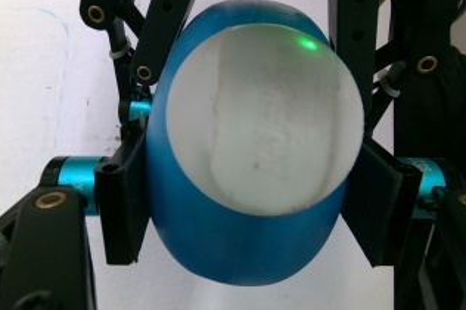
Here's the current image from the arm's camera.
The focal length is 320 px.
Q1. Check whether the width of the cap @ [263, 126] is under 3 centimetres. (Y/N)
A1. N

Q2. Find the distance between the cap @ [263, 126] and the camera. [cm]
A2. 6.7

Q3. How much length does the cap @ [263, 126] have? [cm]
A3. 8.0

